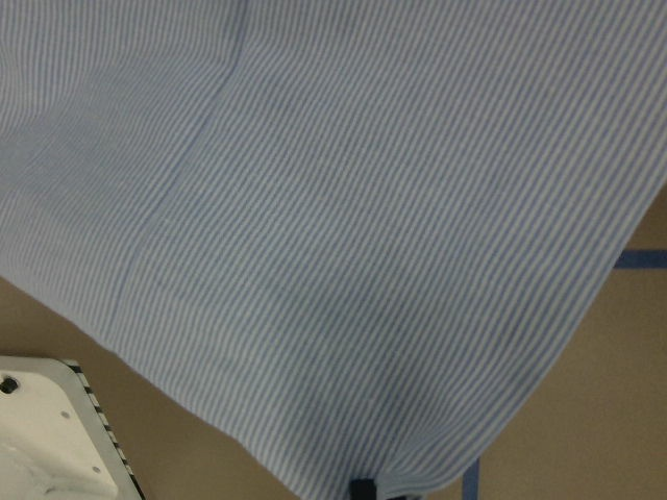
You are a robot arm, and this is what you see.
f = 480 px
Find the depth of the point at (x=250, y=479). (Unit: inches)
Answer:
14.3 inches
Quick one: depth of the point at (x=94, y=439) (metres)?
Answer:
0.363 metres
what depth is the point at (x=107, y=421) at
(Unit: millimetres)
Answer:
362 millimetres
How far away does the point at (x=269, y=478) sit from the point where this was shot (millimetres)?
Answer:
358 millimetres
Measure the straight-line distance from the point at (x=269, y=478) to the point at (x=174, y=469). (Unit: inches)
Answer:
3.1 inches
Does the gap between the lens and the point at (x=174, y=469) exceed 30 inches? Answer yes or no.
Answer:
No
